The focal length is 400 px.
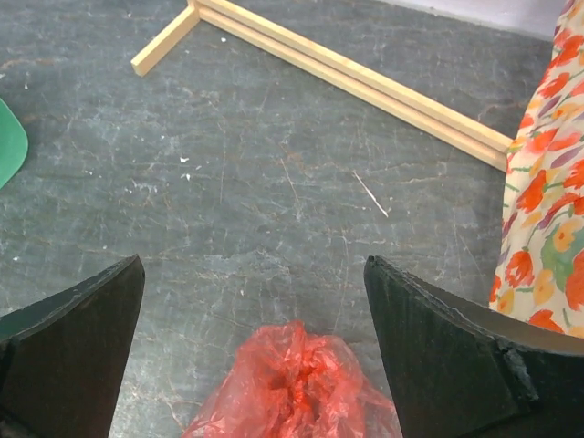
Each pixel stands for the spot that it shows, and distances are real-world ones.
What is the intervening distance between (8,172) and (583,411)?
1.898 ft

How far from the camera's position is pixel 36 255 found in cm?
43.2

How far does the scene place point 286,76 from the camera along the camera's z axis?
538 mm

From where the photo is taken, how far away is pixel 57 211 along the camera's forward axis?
1.487 ft

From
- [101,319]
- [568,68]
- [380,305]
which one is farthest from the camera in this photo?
[568,68]

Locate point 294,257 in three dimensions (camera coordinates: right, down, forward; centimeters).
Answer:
(0.2, 4.3, 44.2)

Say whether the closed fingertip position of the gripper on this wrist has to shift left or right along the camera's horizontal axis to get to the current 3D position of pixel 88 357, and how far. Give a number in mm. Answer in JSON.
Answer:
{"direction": "left", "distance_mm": 37}

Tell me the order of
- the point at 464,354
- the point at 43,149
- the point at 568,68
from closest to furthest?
the point at 464,354 → the point at 568,68 → the point at 43,149

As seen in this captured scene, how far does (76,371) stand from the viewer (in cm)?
8.9

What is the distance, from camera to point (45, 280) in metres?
0.421

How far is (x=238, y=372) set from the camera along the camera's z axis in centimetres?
32.4

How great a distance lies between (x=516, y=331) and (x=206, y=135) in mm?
464

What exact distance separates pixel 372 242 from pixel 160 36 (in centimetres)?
39.8

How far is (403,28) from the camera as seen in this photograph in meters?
0.575

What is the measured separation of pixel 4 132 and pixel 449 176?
0.557 m

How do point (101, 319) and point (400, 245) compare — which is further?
point (400, 245)

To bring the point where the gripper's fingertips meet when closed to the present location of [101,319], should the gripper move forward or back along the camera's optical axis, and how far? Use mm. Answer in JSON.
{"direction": "back", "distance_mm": 44}

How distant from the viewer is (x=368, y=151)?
49.5cm

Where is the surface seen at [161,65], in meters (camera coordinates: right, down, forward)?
(-0.184, -0.217, 0.541)

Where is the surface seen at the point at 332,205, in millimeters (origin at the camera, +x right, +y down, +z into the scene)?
(46, -15, 467)

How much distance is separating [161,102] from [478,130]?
392mm

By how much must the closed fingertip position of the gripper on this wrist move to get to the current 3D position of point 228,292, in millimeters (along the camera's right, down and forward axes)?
(-55, 63, 276)

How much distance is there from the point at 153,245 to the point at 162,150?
0.421 feet

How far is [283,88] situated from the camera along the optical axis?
53.0cm

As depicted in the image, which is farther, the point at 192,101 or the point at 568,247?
the point at 192,101

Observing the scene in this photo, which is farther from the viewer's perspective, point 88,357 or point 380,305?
point 380,305

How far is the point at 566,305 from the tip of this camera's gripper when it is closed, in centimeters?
25.3
